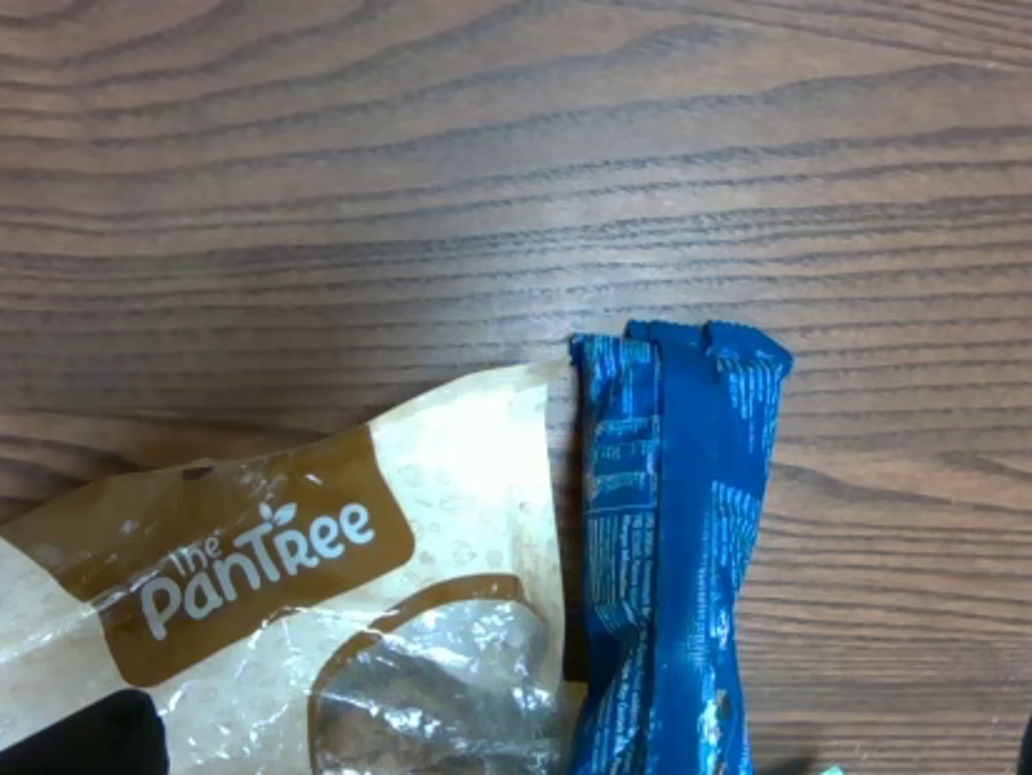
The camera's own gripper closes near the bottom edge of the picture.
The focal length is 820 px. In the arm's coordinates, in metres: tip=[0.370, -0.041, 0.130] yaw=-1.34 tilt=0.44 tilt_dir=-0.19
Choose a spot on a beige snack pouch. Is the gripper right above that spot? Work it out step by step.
Beige snack pouch: pixel (308, 588)
Spot straight below the gripper: (493, 564)
Offset right in the picture ≈ -0.043 m
Offset up in the picture ≈ -0.003 m
Picture right, in the arm's axes = (cos(yaw), sin(yaw)) = (cos(-1.34), sin(-1.34)) = (0.229, -0.973)
Picture up, in the arm's axes = (-sin(yaw), cos(yaw)) = (0.973, 0.229)
Move = offset right · picture right + offset up · picture up = -0.043 · (0.229, -0.973) + (-0.003) · (0.973, 0.229) = (-0.013, 0.041) m
Goal = tip + move = (0.370, -0.041) + (-0.013, 0.041) = (0.357, 0.000) m
Distance to move = √((-0.013)² + 0.041²) = 0.043 m
Lined up (within 0.02 m)? 0.043 ≥ 0.02, so no
